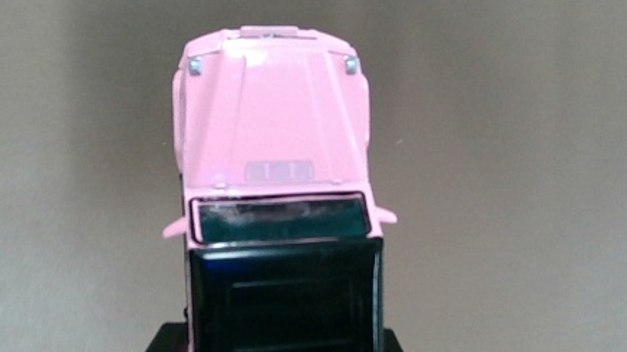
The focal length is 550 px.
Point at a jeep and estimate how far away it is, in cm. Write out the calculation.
Position in the image: (275, 223)
Opposite edges: (185, 259), (381, 259)
Size in the image = 381 − 185 = 196 px
Physical size ≈ 4.6 cm
Depth = focal length × physical size / size in the image = 550 × 4.6 / 196 = 12.9 cm
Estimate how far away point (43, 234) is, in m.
0.24
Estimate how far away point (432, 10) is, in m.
0.30
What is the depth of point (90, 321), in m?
0.25
